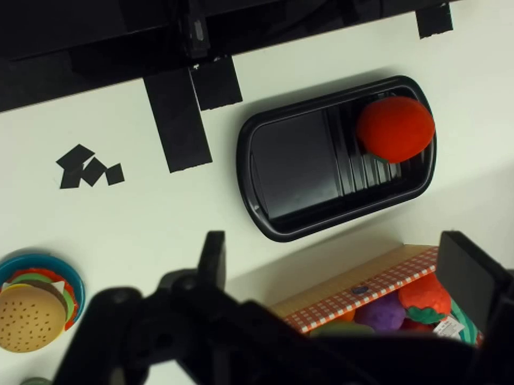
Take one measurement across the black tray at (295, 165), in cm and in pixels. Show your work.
Actual span ≈ 15.6 cm
Edge pixels: (320, 96), (353, 219)
Span in pixels = √((353 - 320)² + (219 - 96)²) = 127 px
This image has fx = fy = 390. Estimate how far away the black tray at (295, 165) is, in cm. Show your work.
Distance from the camera = focal length · actual span / span in pixels = 390 · 15.6 / 127 = 47.9 cm
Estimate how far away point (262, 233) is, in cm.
46.6
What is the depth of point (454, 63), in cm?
51.4
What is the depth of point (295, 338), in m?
0.09
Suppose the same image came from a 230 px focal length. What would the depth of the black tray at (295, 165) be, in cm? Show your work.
Distance from the camera = focal length · actual span / span in pixels = 230 · 15.6 / 127 = 28.3 cm
